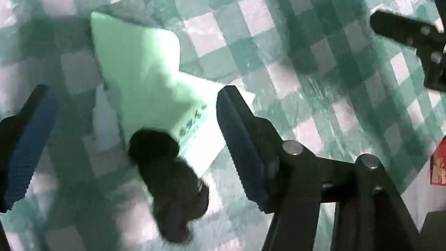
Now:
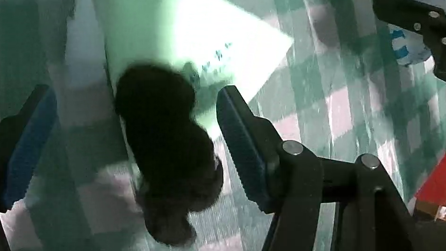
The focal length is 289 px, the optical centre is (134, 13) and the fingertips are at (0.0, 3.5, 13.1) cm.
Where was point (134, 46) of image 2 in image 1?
[137, 119]
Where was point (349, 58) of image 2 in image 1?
[311, 94]
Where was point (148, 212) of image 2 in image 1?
[158, 221]
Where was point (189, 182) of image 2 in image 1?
[181, 191]
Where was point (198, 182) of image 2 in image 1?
[188, 195]
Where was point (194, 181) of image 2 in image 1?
[186, 193]
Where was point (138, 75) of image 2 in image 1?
[141, 133]
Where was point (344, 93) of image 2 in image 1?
[311, 122]
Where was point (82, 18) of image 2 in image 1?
[101, 107]
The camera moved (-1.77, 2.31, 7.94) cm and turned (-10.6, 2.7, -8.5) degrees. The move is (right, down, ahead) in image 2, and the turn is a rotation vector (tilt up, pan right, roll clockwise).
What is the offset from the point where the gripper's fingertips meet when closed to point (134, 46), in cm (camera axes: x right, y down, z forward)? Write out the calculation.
Same point in image 1: (137, 119)
Lens distortion: small
Without the rotation = (137, 119) rotated by (10.6, -2.7, 8.5) degrees = (112, 60)
Shift in x = 112 - 134 = -22 px
Pixels from centre = 112 - 134 = -22 px
Depth = (focal length × move right - pixels from centre × move ahead) / shift = (289 × (-1.77) - (-22) × 7.94) / (-22) = (-511.53 - (-174.68)) / (-22) = -336.85 / (-22) = 15.3 cm
Right of the camera = (x - centre x) × depth / focal length = (134 - 134) × 15.3 / 289 = 0.0 cm
Down from the camera = (y - centre y) × depth / focal length = (46 - 13) × 15.3 / 289 = 1.7 cm
Offset = (right, down, depth) - fingertips = (0.0, 1.7, 15.3) - (0.0, 3.5, 13.1) = (0.0, -1.8, 2.2) cm
If I closed now, would that point be between the fingertips? no
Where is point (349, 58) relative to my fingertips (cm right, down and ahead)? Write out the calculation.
Same point in image 1: (311, 94)
Lens distortion: too large to triangulate
Depth by eye ≈ 18.2 cm
Right of the camera ≈ 17.1 cm
Down from the camera ≈ 3.6 cm
Offset = (right, down, depth) - fingertips = (17.1, 3.6, 18.2) - (0.0, 3.5, 13.1) = (17.1, 0.1, 5.1) cm
If I closed now, would that point be between the fingertips? no
